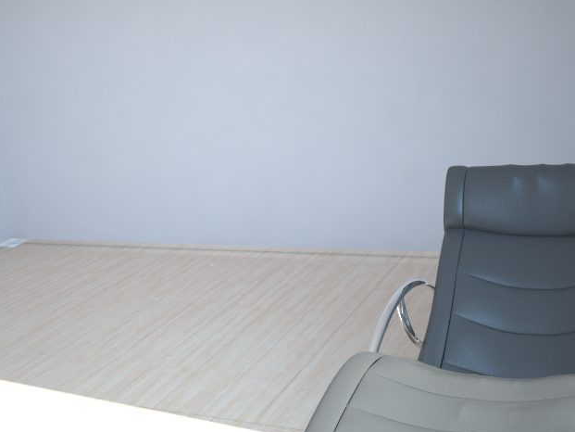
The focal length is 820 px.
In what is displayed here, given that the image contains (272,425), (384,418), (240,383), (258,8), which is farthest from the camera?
(258,8)

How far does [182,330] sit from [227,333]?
272 mm

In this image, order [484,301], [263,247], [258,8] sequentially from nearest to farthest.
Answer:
1. [484,301]
2. [258,8]
3. [263,247]

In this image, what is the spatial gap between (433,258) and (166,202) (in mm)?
2019

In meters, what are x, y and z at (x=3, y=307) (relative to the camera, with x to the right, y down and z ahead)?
(-1.84, 0.59, 5.21)

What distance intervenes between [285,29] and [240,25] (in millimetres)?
336

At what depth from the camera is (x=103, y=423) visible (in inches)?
140

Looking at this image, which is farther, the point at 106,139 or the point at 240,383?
the point at 106,139

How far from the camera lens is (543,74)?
4.86m

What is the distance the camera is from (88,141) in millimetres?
6266

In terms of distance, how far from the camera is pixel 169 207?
6.12 metres

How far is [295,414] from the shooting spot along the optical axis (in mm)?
3502

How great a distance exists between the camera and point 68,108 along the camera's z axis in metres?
6.26

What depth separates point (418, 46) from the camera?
5.09 m

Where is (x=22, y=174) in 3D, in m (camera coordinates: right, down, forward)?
(-2.18, -0.34, 6.62)

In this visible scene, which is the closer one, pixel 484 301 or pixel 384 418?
pixel 384 418

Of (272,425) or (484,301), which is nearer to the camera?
(484,301)

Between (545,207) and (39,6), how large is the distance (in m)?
4.37

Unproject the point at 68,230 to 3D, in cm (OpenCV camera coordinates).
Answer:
(-178, 12, 657)

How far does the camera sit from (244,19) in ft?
18.0

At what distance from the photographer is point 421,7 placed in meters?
5.03

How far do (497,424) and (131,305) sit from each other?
3408 millimetres

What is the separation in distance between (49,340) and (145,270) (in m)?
1.25
